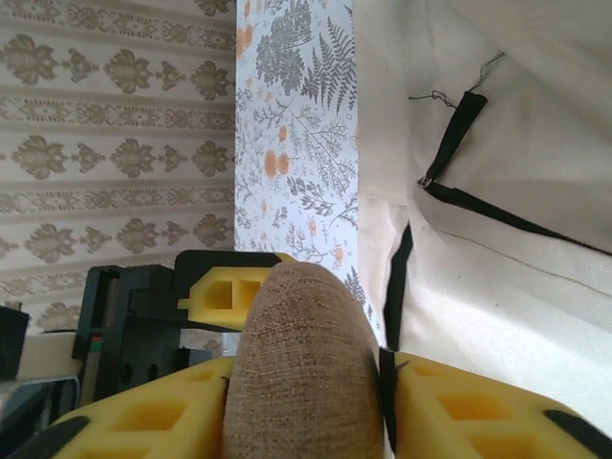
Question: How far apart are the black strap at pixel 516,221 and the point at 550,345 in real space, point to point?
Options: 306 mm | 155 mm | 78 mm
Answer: 78 mm

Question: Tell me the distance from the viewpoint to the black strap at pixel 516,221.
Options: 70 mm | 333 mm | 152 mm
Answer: 152 mm

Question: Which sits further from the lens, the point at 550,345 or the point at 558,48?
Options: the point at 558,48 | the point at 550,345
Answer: the point at 550,345

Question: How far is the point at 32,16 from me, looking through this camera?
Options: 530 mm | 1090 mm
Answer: 530 mm

